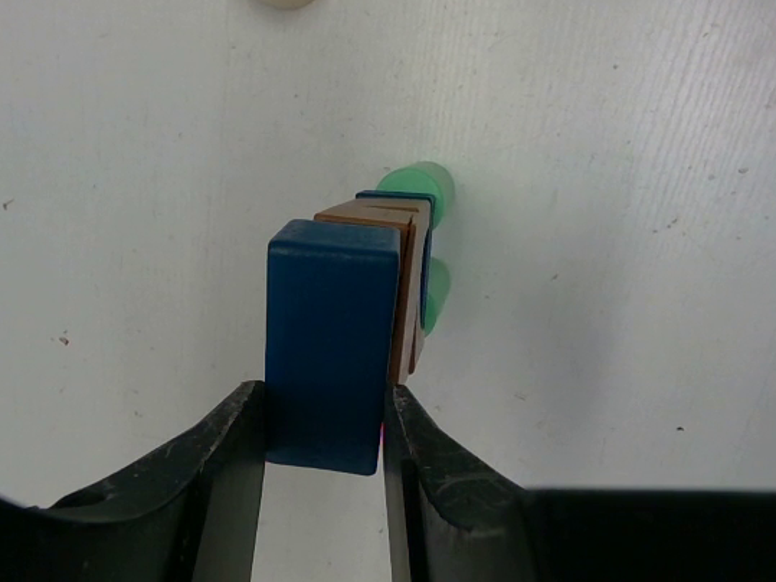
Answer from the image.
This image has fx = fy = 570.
Okay, and how long is the blue block? Roughly is fine. Say it as you would aloud. sixty-two millimetres
Determine whether the blue block is narrower than 60 millimetres. Write 1 for yes and 0 for no. 1
Looking at this photo, what's the depth of the blue block? Roughly is fine. Say it as you would aloud. one hundred thirty-four millimetres
